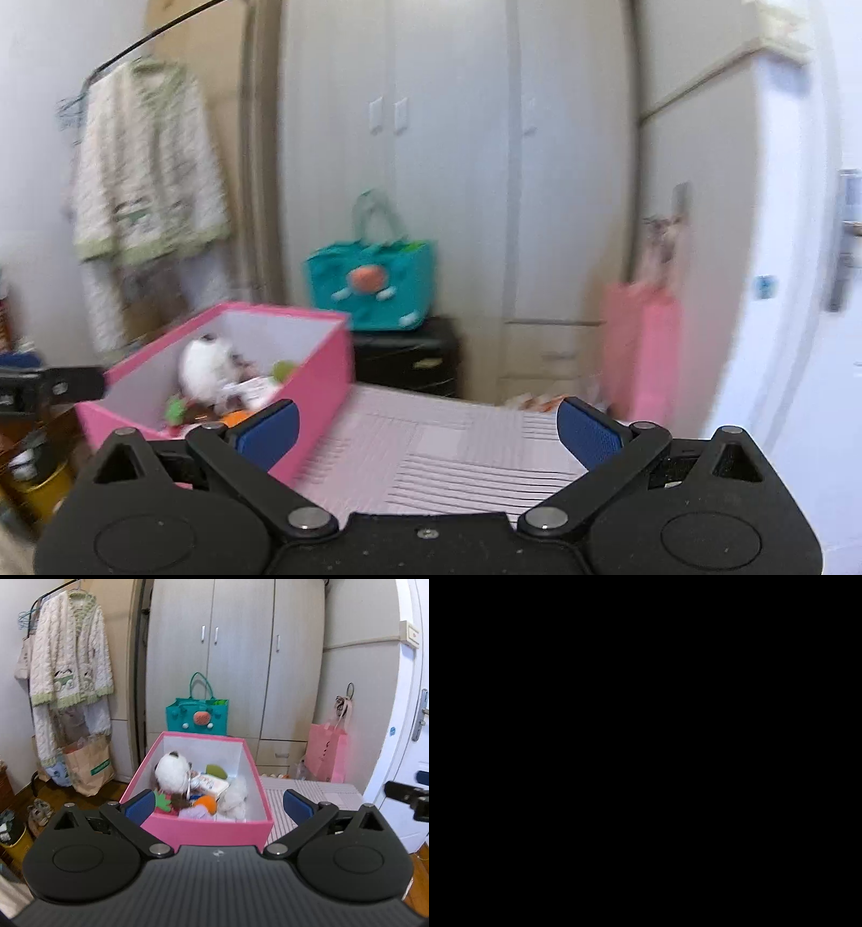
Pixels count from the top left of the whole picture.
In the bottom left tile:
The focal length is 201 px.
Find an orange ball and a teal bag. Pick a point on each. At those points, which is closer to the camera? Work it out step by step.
Orange ball: at (208, 803), depth ≈ 36.9 cm
Teal bag: at (197, 718), depth ≈ 94.0 cm
Comparison: 36.9 < 94.0
Answer: orange ball
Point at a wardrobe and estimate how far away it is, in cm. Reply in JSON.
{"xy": [241, 646], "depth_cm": 101.9}
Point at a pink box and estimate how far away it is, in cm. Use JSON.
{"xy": [206, 830], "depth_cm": 23.7}
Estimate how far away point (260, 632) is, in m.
0.99
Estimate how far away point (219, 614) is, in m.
0.94
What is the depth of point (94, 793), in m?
1.06
